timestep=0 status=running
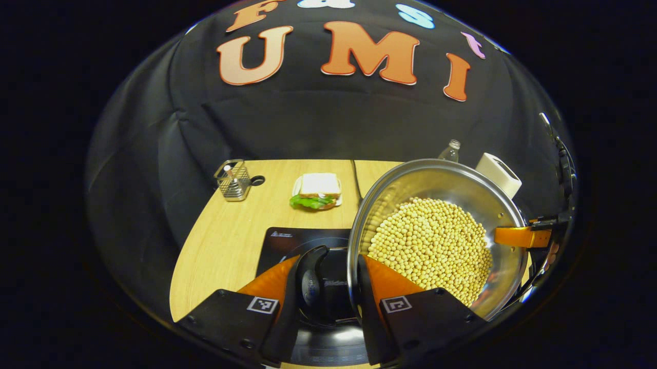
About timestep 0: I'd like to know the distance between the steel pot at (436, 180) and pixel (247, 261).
39.9 cm
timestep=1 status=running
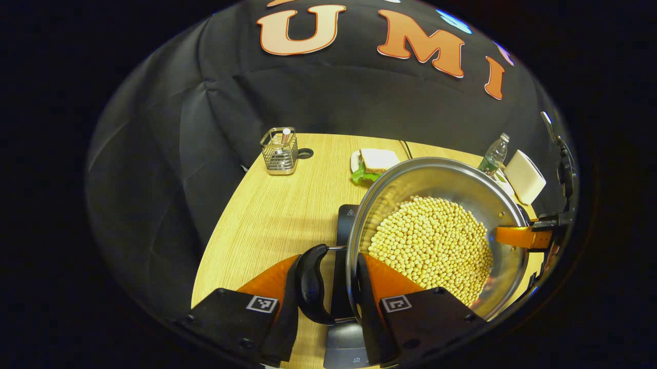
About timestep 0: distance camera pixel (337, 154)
66.5 cm
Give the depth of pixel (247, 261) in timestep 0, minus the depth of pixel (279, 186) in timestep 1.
-10.3 cm
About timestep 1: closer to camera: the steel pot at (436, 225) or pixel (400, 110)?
the steel pot at (436, 225)
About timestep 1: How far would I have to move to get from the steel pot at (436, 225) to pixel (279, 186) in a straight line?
34.7 cm
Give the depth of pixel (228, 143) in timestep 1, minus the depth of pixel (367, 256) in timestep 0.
45.0 cm
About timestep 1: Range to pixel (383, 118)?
54.3 cm
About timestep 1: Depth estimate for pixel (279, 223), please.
31.4 cm
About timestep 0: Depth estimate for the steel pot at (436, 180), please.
20.5 cm
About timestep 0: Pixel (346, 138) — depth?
61.2 cm
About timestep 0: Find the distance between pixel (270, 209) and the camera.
42.1 cm
